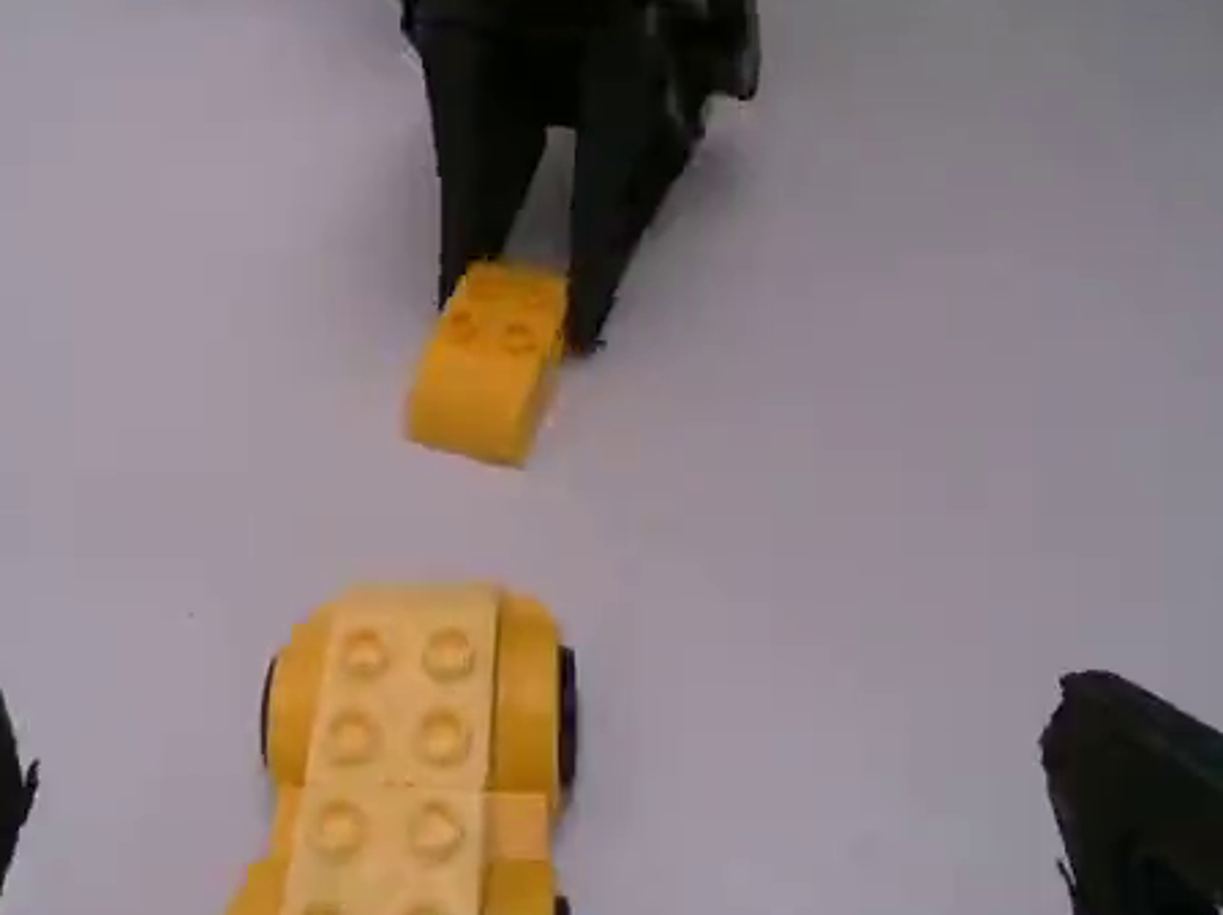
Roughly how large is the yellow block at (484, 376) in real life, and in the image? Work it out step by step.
Physical size ≈ 5.5 cm
Edges: (459, 453), (521, 267)
Size in the image = √((521 - 459)² + (453 - 267)²) = 196 px
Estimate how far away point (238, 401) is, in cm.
29.5
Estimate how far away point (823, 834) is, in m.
0.209
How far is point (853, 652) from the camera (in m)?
0.235
